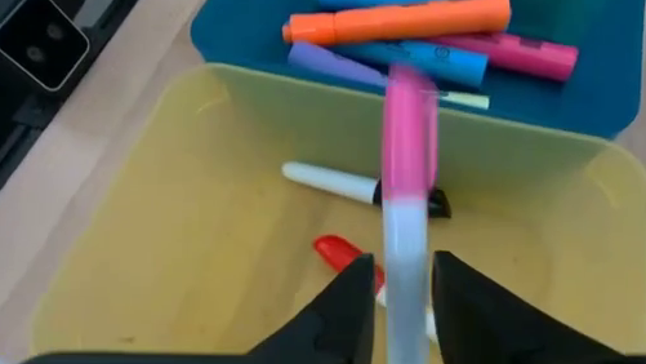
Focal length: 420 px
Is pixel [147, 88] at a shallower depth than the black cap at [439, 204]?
no
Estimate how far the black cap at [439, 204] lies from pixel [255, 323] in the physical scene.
4.0 in
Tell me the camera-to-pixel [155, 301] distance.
7.7 in
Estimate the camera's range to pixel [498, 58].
8.9 in
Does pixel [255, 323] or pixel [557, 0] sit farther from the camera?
pixel [557, 0]
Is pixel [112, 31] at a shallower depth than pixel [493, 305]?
no
